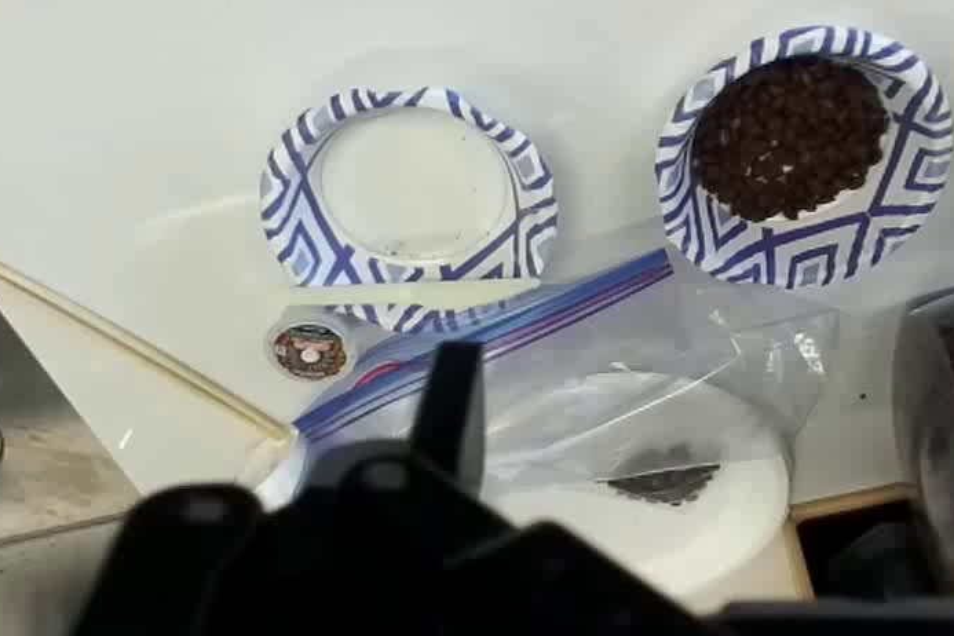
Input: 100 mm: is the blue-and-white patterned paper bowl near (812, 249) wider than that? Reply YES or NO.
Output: YES
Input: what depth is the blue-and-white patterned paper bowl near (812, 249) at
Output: Approximately 555 mm
